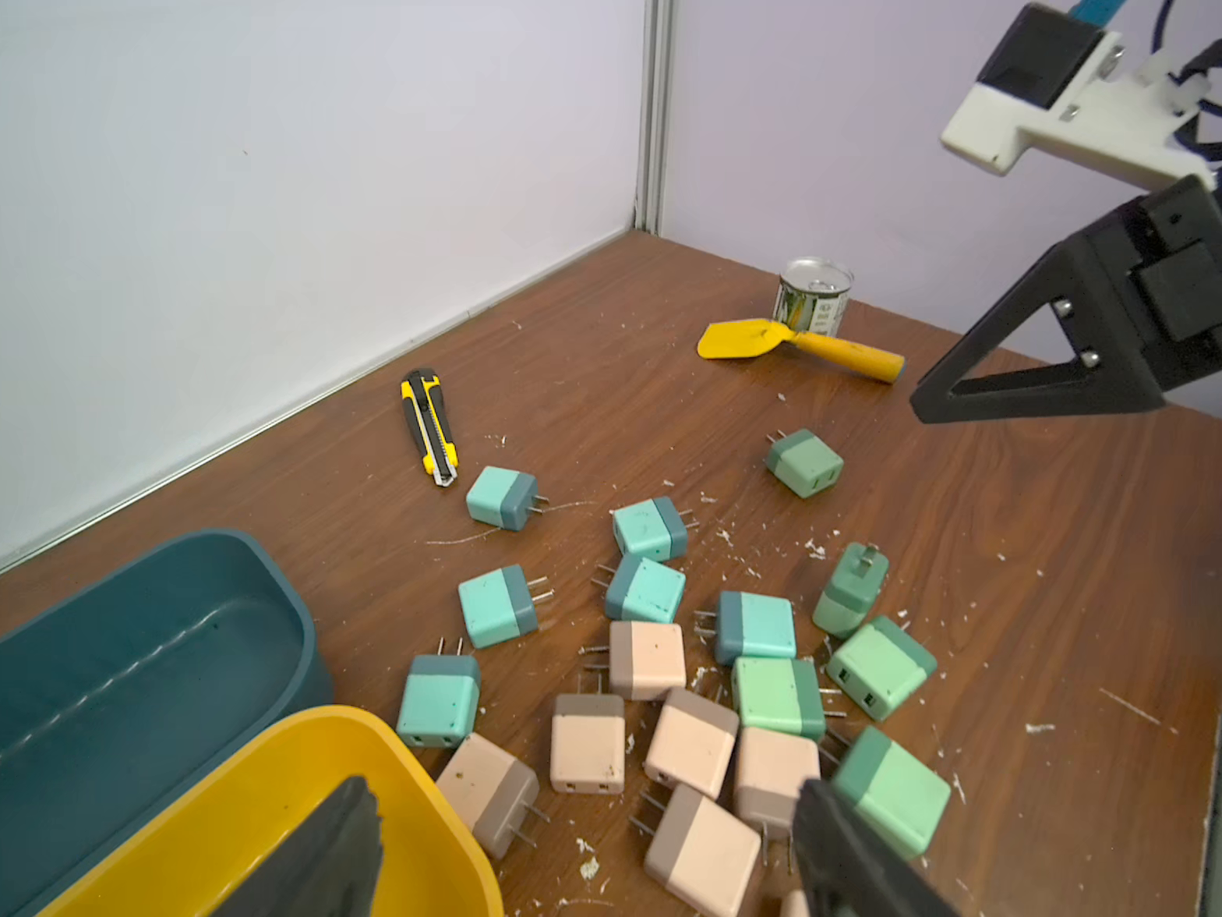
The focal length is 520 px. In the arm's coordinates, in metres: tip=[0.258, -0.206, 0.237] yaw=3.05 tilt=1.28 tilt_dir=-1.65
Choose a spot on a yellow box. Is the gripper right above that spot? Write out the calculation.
Yellow box: pixel (178, 869)
Going straight down, the gripper lands: below the picture
Error right in the picture ≈ -0.198 m
Error up in the picture ≈ 0.030 m
Picture right, in the arm's axes = (cos(yaw), sin(yaw)) = (cos(3.05), sin(3.05)) = (-0.996, 0.091)
Picture up, in the arm's axes = (-sin(yaw), cos(yaw)) = (-0.091, -0.996)
Move = error right × picture right + error up × picture up = -0.198 × (-0.996, 0.091) + 0.030 × (-0.091, -0.996) = (0.194, -0.048) m
Goal = tip + move = (0.258, -0.206) + (0.194, -0.048) = (0.452, -0.254) m
Length of the move = √(0.194² + (-0.048)²) = 0.200 m
Lined up (within 0.02 m)? 0.200 ≥ 0.02, so no
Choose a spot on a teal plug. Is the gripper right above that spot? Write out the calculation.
Teal plug: pixel (852, 590)
Going straight down, the gripper lands: below the picture
Error right in the picture ≈ 0.165 m
Error up in the picture ≈ 0.162 m
Picture right, in the arm's axes = (cos(yaw), sin(yaw)) = (cos(3.05), sin(3.05)) = (-0.996, 0.091)
Picture up, in the arm's axes = (-sin(yaw), cos(yaw)) = (-0.091, -0.996)
Move = error right × picture right + error up × picture up = 0.165 × (-0.996, 0.091) + 0.162 × (-0.091, -0.996) = (-0.179, -0.146) m
Goal = tip + move = (0.258, -0.206) + (-0.179, -0.146) = (0.079, -0.352) m
Length of the move = √((-0.179)² + (-0.146)²) = 0.231 m
Lined up (within 0.02 m)? 0.231 ≥ 0.02, so no
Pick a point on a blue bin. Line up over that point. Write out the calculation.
Blue bin: pixel (1, 778)
Going straight down, the gripper lands: below the picture
Error right in the picture ≈ -0.357 m
Error up in the picture ≈ 0.083 m
Picture right, in the arm's axes = (cos(yaw), sin(yaw)) = (cos(3.05), sin(3.05)) = (-0.996, 0.091)
Picture up, in the arm's axes = (-sin(yaw), cos(yaw)) = (-0.091, -0.996)
Move = error right × picture right + error up × picture up = -0.357 × (-0.996, 0.091) + 0.083 × (-0.091, -0.996) = (0.348, -0.115) m
Goal = tip + move = (0.258, -0.206) + (0.348, -0.115) = (0.606, -0.321) m
Length of the move = √(0.348² + (-0.115)²) = 0.367 m
Lined up before the move (within 0.02 m)? 0.367 ≥ 0.02, so no
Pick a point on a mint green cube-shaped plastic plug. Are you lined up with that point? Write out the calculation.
Mint green cube-shaped plastic plug: pixel (884, 782)
Going straight down, the gripper lands: below the picture
Error right in the picture ≈ 0.150 m
Error up in the picture ≈ 0.064 m
Picture right, in the arm's axes = (cos(yaw), sin(yaw)) = (cos(3.05), sin(3.05)) = (-0.996, 0.091)
Picture up, in the arm's axes = (-sin(yaw), cos(yaw)) = (-0.091, -0.996)
Move = error right × picture right + error up × picture up = 0.150 × (-0.996, 0.091) + 0.064 × (-0.091, -0.996) = (-0.155, -0.050) m
Goal = tip + move = (0.258, -0.206) + (-0.155, -0.050) = (0.103, -0.256) m
Length of the move = √((-0.155)² + (-0.050)²) = 0.163 m
Lined up (within 0.02 m)? 0.163 ≥ 0.02, so no
